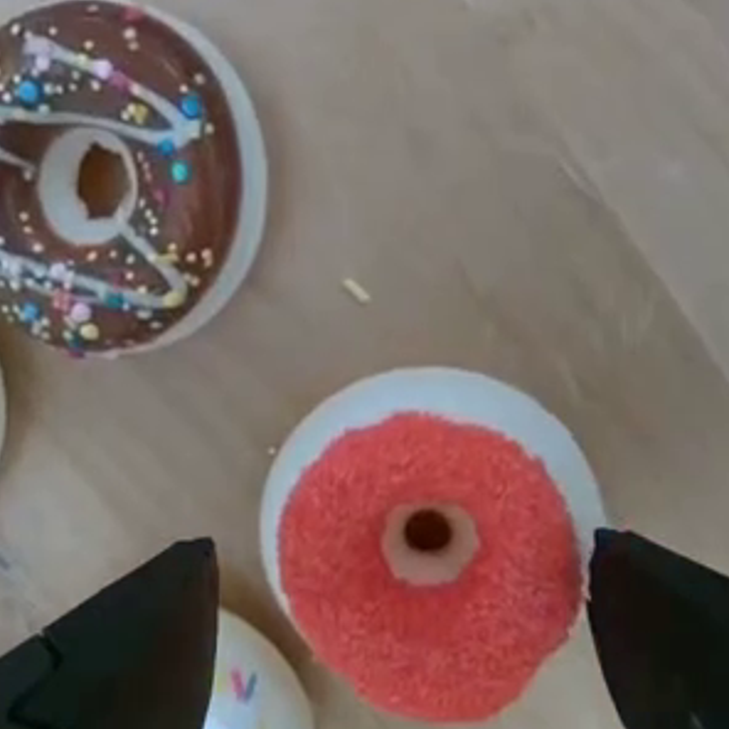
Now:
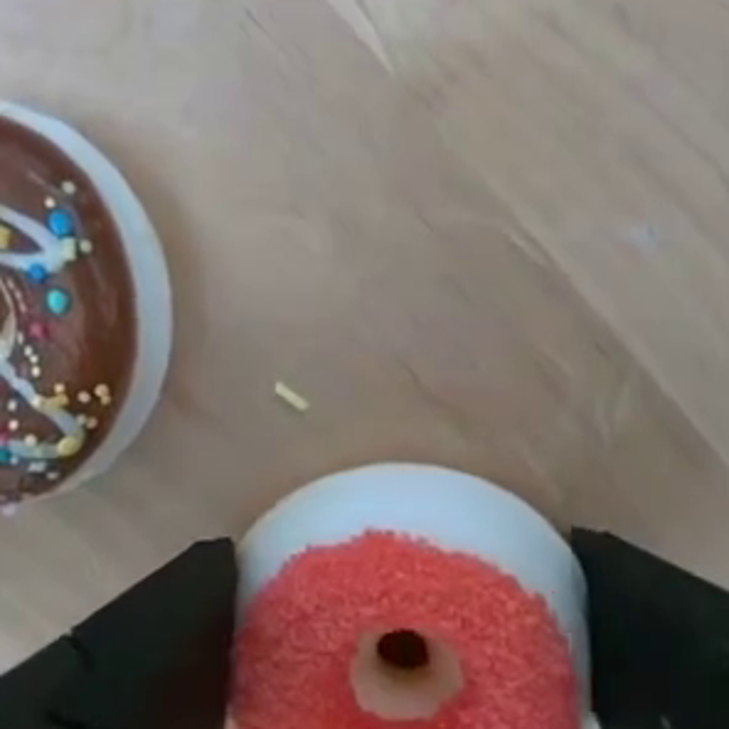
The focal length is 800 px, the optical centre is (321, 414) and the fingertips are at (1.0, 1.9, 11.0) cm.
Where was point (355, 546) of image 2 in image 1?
[386, 425]
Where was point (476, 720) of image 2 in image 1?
[491, 569]
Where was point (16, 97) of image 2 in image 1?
[158, 4]
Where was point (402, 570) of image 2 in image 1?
[425, 441]
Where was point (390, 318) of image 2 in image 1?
[450, 227]
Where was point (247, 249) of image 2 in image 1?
[334, 157]
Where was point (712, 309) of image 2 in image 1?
out of view
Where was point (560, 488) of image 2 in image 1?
[581, 389]
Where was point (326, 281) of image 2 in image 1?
[400, 191]
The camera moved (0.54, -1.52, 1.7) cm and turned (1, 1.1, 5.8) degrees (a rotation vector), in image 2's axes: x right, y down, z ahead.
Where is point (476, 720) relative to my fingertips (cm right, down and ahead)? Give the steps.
In image 1: (491, 569)
Lens distortion: small
With the camera's turn undone = (491, 569) rotated by (-1, -1.1, -5.8) degrees = (491, 566)
Parallax in y = 566 - 720 = -154 px
Pixels from centre = 566 - 414 = 152 px
Depth = (focal length × move down - pixels from centre × move ahead) / parallax = (800 × (-1.52) - 152 × 1.7) / (-154) = (-1216 - 258.4) / (-154) = -1474.4 / (-154) = 9.6 cm
Right of the camera = (x - centre x) × depth / focal length = (476 - 321) × 9.6 / 800 = 1.9 cm
Down from the camera = (y - centre y) × depth / focal length = (720 - 414) × 9.6 / 800 = 3.7 cm
Offset = (right, down, depth) - fingertips = (1.9, 3.7, 9.6) - (1.0, 1.9, 11.0) = (0.9, 1.8, -1.4) cm
Would closing now pinch that exact spot? maybe
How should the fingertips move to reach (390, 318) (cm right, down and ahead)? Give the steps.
In image 1: (450, 227)
Lens distortion: small
With the camera's turn undone = (450, 227) rotated by (-1, -1.1, -5.8) degrees = (415, 231)
Parallax in y = 231 - 318 = -87 px
Pixels from centre = 231 - 414 = -183 px
Depth = (focal length × move down - pixels from centre × move ahead) / parallax = (800 × (-1.52) - (-183) × 1.7) / (-87) = (-1216 - (-311.1)) / (-87) = -904.9 / (-87) = 10.4 cm
Right of the camera = (x - centre x) × depth / focal length = (390 - 321) × 10.4 / 800 = 0.9 cm
Down from the camera = (y - centre y) × depth / focal length = (318 - 414) × 10.4 / 800 = -1.2 cm
Offset = (right, down, depth) - fingertips = (0.9, -1.2, 10.4) - (1.0, 1.9, 11.0) = (-0.1, -3.1, -0.6) cm
Would closing now pinch that exact spot? no
